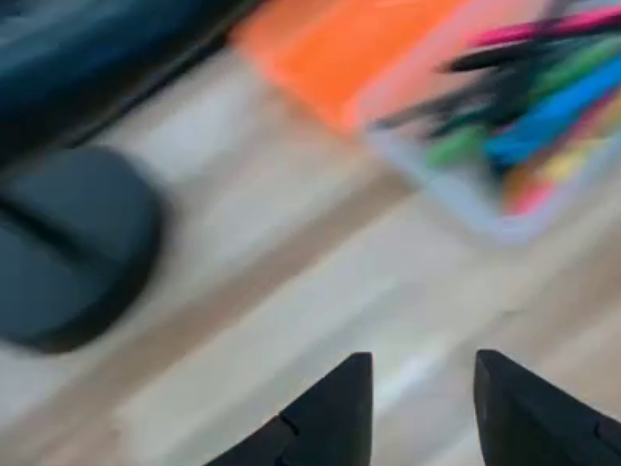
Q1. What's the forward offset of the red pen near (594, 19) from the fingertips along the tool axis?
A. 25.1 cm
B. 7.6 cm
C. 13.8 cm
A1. A.

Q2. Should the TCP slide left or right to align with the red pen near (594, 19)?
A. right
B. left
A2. A.

